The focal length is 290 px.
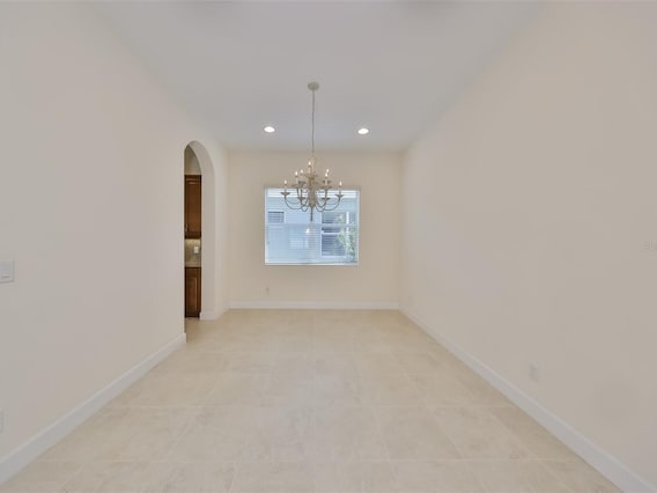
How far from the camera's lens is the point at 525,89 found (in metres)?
2.31

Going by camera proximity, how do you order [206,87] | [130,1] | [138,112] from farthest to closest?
[206,87], [138,112], [130,1]

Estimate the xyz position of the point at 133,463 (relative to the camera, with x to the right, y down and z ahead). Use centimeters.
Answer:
(-113, 125, 162)

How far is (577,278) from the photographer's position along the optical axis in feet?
6.13

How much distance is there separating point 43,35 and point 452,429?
3611mm

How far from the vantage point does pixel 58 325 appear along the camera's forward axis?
69.9 inches

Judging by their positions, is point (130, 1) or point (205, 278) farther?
point (205, 278)

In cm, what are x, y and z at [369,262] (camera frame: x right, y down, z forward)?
(77, 30, 559)

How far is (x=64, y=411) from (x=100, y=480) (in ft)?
2.11

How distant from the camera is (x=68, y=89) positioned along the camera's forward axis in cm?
182

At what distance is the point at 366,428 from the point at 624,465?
4.48 feet

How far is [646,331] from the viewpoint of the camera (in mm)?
1512

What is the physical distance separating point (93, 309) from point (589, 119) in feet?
11.6

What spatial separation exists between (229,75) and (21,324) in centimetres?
262

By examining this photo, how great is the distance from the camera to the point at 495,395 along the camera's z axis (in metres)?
2.52

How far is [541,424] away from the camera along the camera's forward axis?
2108 millimetres

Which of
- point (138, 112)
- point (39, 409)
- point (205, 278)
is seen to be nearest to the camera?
point (39, 409)

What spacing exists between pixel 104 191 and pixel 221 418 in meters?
1.94

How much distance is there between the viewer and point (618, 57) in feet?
5.38

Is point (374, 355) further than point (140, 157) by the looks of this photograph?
Yes

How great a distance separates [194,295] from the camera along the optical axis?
15.4 ft

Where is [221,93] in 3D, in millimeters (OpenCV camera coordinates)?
(-1203, -1709, 3165)

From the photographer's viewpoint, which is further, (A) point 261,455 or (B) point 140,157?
(B) point 140,157
